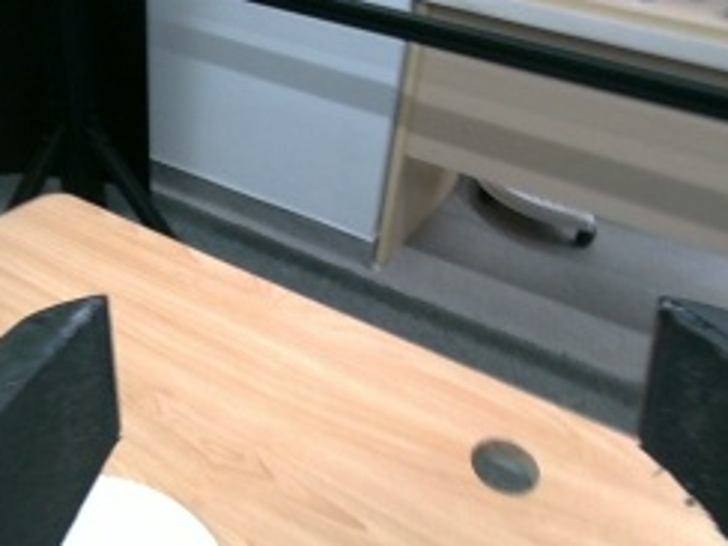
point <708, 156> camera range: 1.3 metres.
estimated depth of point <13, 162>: 1.7 metres.
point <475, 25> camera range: 1.3 metres.
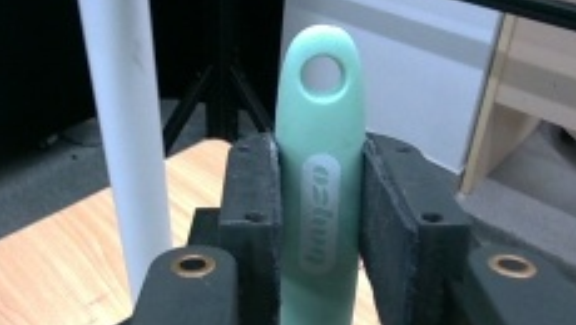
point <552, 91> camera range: 1.4 metres.
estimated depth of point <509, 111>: 1.6 metres.
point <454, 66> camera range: 1.5 metres.
